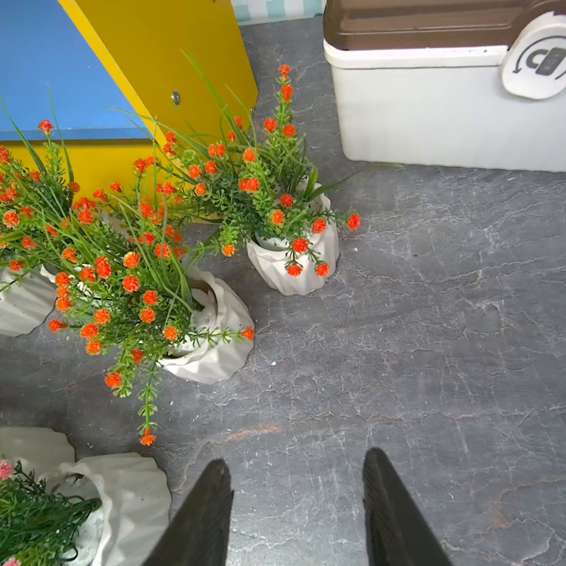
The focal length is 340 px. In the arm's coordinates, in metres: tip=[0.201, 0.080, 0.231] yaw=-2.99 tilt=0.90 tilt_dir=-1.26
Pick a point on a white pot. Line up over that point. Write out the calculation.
White pot: pixel (20, 307)
Where the gripper would land: (340, 465)
Offset right in the image ~ -0.348 m
Offset up in the image ~ 0.147 m
Image right, in the arm's axes = (cos(yaw), sin(yaw)) = (cos(-2.99), sin(-2.99)) = (-0.989, -0.151)
Image up, in the arm's axes = (-sin(yaw), cos(yaw)) = (0.151, -0.989)
Move = offset right * image right + offset up * image up = -0.348 * (-0.989, -0.151) + 0.147 * (0.151, -0.989) = (0.366, -0.093) m
Target = tip + move = (0.201, 0.080) + (0.366, -0.093) = (0.567, -0.013) m
Length of the move = sqrt(0.366**2 + (-0.093)**2) = 0.378 m
Lined up already (within 0.02 m)? 0.378 >= 0.02, so no
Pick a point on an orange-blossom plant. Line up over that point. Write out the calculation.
Orange-blossom plant: pixel (245, 177)
Where the gripper would land: (340, 465)
Offset right in the image ~ -0.046 m
Offset up in the image ~ 0.169 m
Image right, in the arm's axes = (cos(yaw), sin(yaw)) = (cos(-2.99), sin(-2.99)) = (-0.989, -0.151)
Image up, in the arm's axes = (-sin(yaw), cos(yaw)) = (0.151, -0.989)
Move = offset right * image right + offset up * image up = -0.046 * (-0.989, -0.151) + 0.169 * (0.151, -0.989) = (0.071, -0.160) m
Target = tip + move = (0.201, 0.080) + (0.071, -0.160) = (0.272, -0.080) m
Length of the move = sqrt(0.071**2 + (-0.160)**2) = 0.175 m
Lined up already (within 0.02 m)? 0.175 >= 0.02, so no
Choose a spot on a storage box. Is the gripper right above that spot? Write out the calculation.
Storage box: pixel (426, 106)
Where the gripper would land: (340, 465)
Offset right in the image ~ 0.098 m
Offset up in the image ~ 0.276 m
Image right, in the arm's axes = (cos(yaw), sin(yaw)) = (cos(-2.99), sin(-2.99)) = (-0.989, -0.151)
Image up, in the arm's axes = (-sin(yaw), cos(yaw)) = (0.151, -0.989)
Move = offset right * image right + offset up * image up = 0.098 * (-0.989, -0.151) + 0.276 * (0.151, -0.989) = (-0.055, -0.288) m
Target = tip + move = (0.201, 0.080) + (-0.055, -0.288) = (0.146, -0.208) m
Length of the move = sqrt((-0.055)**2 + (-0.288)**2) = 0.293 m
Lined up (within 0.02 m)? 0.293 >= 0.02, so no
